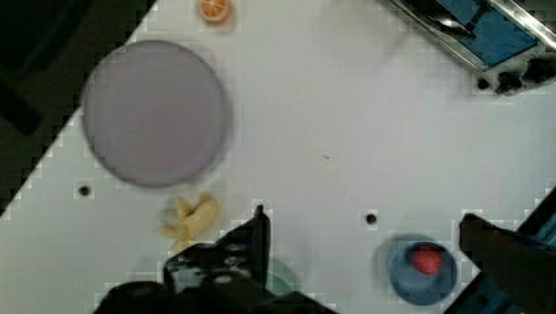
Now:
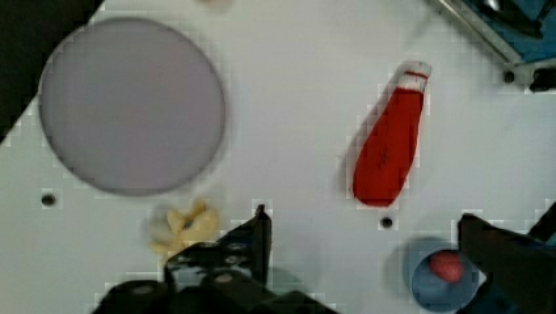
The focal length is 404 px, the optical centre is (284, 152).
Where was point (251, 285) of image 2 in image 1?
on the gripper
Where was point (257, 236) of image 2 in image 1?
on the gripper
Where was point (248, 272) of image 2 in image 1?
on the gripper
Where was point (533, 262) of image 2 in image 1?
on the gripper
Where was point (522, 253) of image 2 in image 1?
on the gripper
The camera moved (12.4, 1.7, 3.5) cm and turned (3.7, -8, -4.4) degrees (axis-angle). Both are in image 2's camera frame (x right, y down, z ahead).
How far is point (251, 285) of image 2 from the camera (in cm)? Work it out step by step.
Match in image 1: it moves with the camera, so can't triangulate
Depth by eye ≈ 9.9 cm
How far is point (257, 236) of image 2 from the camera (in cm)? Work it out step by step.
Match in image 1: it moves with the camera, so can't triangulate
Depth by eye ≈ 13.2 cm
